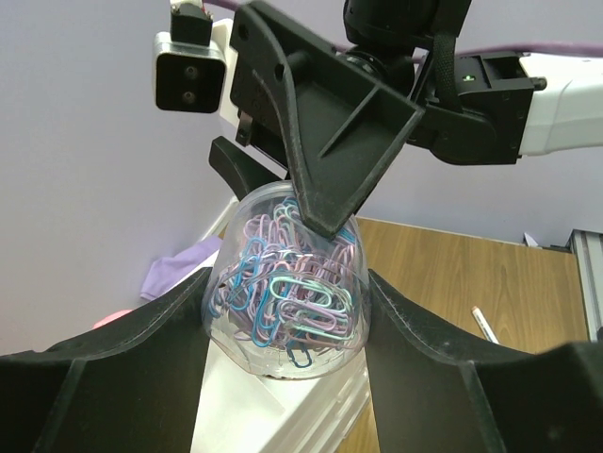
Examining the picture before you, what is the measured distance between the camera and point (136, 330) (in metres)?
0.09

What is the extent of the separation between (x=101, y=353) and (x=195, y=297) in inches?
1.99

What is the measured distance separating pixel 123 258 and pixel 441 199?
2.061 ft

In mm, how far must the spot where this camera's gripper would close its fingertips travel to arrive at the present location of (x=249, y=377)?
249

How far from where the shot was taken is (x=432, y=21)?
0.21 meters

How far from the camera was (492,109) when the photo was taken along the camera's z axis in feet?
0.77

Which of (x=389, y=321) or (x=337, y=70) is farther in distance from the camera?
(x=337, y=70)

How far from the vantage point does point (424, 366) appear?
0.07 meters

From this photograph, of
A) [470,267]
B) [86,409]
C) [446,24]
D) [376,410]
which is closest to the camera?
[86,409]

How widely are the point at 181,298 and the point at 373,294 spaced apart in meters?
0.06

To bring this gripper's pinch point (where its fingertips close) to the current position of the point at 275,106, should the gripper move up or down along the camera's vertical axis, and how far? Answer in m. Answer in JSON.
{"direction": "up", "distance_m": 0.074}

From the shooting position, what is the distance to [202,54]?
21.4 centimetres

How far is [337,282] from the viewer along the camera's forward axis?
0.12 m

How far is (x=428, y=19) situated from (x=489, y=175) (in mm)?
556

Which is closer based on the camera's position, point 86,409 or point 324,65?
point 86,409

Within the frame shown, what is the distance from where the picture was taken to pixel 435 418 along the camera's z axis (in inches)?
2.58

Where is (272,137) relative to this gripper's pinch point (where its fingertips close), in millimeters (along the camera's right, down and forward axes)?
(-14, -79, 88)

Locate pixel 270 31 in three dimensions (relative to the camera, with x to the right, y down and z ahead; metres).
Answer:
(-0.015, -0.090, 0.166)

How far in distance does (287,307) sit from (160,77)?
0.17m

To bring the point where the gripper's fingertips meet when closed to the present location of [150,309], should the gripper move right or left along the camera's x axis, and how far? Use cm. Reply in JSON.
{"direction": "left", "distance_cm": 3.6}

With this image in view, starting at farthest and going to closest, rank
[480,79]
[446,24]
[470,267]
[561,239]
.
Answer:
[561,239] > [470,267] > [480,79] > [446,24]

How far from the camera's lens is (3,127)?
1.462 ft

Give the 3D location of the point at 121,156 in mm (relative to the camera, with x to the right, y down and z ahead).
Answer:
(-303, -124, 607)

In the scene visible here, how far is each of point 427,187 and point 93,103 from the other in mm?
618

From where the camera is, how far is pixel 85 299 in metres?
0.59

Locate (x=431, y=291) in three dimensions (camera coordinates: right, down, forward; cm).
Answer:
(23.0, 10.8, 66.1)

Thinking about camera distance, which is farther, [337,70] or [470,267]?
[470,267]
